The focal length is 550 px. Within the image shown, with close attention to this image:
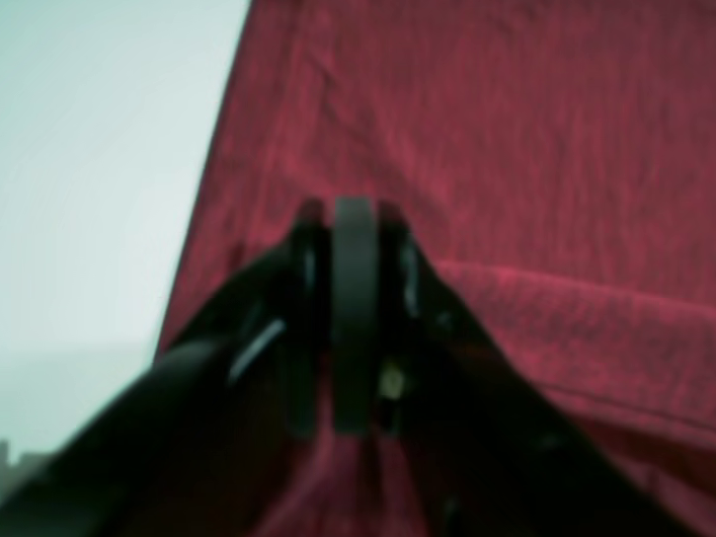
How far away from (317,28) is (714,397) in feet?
0.609

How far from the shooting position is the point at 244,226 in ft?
0.605

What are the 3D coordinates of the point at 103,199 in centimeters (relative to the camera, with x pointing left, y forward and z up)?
(8.9, 19.1, 2.4)

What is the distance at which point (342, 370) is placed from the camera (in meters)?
0.099

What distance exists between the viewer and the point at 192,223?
0.610 ft

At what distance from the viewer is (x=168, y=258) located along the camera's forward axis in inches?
7.15

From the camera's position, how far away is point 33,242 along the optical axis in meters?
0.185

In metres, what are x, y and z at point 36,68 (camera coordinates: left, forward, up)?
(0.126, 0.213, 0.078)

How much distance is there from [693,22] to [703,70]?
0.023 meters

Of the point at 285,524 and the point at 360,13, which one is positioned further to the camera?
the point at 360,13

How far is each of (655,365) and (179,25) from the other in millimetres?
210

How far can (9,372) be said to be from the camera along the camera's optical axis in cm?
16.9

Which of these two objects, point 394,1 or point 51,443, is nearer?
point 51,443

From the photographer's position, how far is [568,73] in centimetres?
20.7

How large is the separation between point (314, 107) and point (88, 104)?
0.281ft

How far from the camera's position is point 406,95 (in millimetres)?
204

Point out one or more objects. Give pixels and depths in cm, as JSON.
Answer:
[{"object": "shirt", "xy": [600, 110], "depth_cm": 20.0}]
